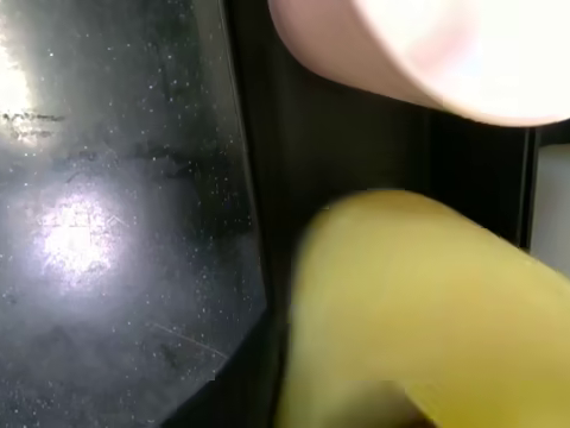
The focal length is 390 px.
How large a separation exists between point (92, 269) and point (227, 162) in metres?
0.061

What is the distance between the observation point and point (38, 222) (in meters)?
0.126

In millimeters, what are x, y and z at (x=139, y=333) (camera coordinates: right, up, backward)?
(-55, -45, -143)

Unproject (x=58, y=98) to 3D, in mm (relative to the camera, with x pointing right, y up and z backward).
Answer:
(-70, 36, -118)

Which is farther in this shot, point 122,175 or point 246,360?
point 122,175

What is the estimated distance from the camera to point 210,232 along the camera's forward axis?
0.465 ft

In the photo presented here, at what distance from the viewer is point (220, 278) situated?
0.147 meters

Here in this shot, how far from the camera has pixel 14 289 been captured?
0.129m

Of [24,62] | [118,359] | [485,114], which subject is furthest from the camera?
[118,359]

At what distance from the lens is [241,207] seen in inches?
5.61

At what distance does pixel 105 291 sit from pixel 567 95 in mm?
142

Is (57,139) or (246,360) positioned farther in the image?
(57,139)

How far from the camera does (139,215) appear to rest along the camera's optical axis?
13.4 centimetres

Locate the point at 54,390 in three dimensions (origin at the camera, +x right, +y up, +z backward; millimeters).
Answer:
(-86, -65, -141)

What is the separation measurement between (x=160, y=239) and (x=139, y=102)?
0.047 meters

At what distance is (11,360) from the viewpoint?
134mm

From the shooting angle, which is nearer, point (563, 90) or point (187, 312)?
point (563, 90)

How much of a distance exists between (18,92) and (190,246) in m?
0.072

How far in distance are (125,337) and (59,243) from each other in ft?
0.136

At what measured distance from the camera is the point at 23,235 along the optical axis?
0.414 ft

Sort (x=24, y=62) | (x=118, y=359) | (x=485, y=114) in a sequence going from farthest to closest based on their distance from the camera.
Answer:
(x=118, y=359) → (x=24, y=62) → (x=485, y=114)

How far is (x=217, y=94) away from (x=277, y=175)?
3.4 centimetres

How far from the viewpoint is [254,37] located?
0.123m
